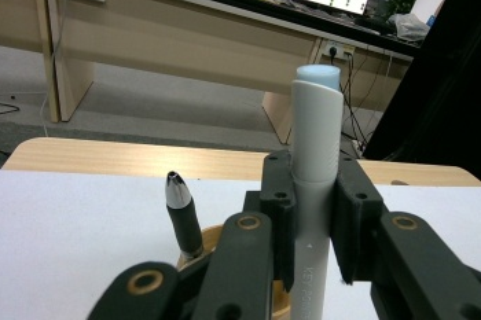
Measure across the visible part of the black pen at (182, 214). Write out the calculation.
True size ≈ 1.0 cm
Endpoints: (170, 219), (194, 211)
Size in pixels = √((194 - 170)² + (219 - 211)²) = 25 px
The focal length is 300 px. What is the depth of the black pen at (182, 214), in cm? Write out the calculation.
Depth = focal length × true size / size in pixels = 300 × 1.0 / 25 = 12.0 cm
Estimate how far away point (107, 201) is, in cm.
28.8
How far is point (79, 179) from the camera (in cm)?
30.1
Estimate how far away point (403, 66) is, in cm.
172.1
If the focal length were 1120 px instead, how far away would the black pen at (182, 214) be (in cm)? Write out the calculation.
Depth = focal length × true size / size in pixels = 1120 × 1.0 / 25 = 44.8 cm
